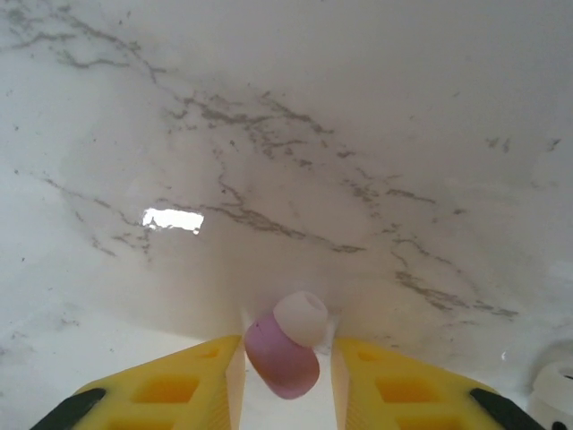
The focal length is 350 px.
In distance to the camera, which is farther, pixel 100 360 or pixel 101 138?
pixel 100 360

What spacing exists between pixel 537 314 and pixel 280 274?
59 millimetres

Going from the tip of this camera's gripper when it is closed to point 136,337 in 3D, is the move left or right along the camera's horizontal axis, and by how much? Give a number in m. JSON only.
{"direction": "left", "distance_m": 0.044}

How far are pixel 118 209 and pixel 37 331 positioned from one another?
0.186 ft

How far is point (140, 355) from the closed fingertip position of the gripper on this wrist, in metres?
0.046

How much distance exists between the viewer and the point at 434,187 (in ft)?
0.226

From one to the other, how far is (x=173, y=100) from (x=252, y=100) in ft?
0.052

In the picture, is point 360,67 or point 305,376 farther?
point 305,376

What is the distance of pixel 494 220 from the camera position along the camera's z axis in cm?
7.0

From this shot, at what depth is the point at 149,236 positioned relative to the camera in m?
0.084

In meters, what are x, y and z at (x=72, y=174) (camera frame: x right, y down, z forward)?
(-0.049, -0.009, 0.079)

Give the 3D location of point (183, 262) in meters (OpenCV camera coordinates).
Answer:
(-0.025, 0.012, 0.086)

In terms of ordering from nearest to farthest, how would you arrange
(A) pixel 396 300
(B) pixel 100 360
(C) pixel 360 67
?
(C) pixel 360 67 < (A) pixel 396 300 < (B) pixel 100 360

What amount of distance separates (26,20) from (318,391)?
11.0 centimetres

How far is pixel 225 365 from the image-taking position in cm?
7.3

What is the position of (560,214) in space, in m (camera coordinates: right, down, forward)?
(0.053, 0.000, 0.068)

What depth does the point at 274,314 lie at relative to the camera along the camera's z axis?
8.8 cm

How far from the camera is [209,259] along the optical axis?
0.276 feet

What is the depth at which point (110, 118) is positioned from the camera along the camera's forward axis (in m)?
0.072

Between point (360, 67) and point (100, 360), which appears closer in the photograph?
point (360, 67)

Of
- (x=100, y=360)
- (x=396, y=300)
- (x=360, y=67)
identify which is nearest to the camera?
(x=360, y=67)

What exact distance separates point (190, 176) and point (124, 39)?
28mm

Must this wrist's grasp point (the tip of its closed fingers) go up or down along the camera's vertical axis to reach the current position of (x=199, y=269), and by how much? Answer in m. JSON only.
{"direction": "up", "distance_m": 0.022}

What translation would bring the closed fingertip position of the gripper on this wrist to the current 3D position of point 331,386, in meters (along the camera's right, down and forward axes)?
(0.011, 0.013, 0.004)

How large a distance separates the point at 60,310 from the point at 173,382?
51 millimetres

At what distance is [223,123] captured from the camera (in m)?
0.069

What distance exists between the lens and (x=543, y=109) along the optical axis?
0.060m
